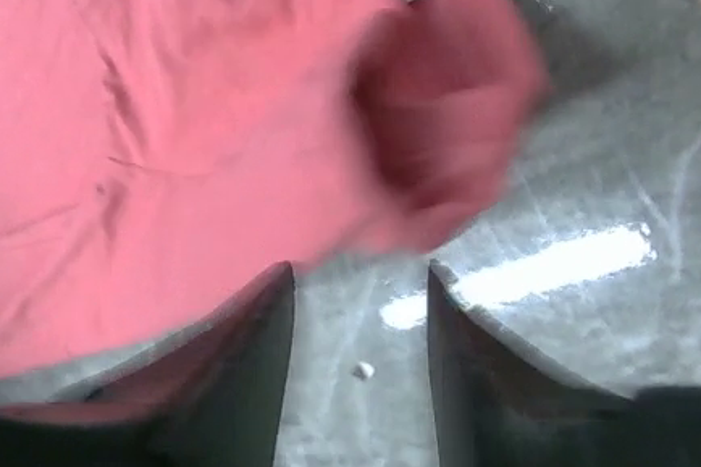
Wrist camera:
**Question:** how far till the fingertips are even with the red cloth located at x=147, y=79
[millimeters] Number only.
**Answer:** 178

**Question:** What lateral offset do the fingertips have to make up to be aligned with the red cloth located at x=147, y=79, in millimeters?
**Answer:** left: 119

